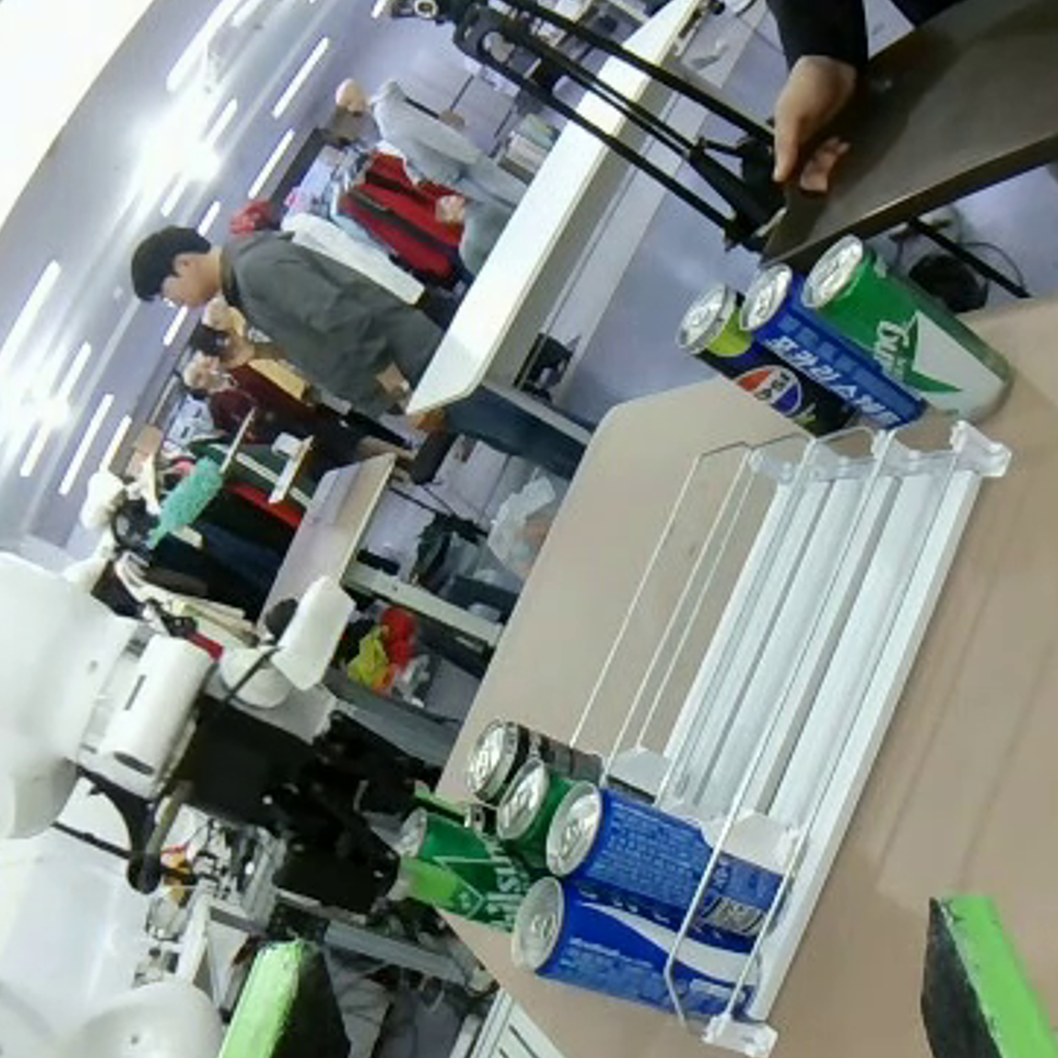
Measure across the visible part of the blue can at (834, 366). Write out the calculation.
True span ~ 13.6 cm
Edges: (751, 284), (895, 425)
Apparent span = sqrt((895 - 751)**2 + (425 - 284)**2) = 202 px
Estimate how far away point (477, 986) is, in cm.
293.2
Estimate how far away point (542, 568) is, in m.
1.180
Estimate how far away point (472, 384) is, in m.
1.952
